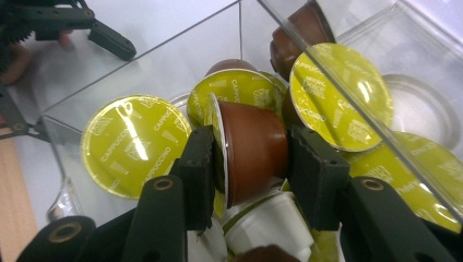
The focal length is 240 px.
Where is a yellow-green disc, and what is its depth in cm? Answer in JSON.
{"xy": [137, 131], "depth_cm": 11.7}
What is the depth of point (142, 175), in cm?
11.4
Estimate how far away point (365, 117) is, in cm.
8.6
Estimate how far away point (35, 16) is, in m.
0.175
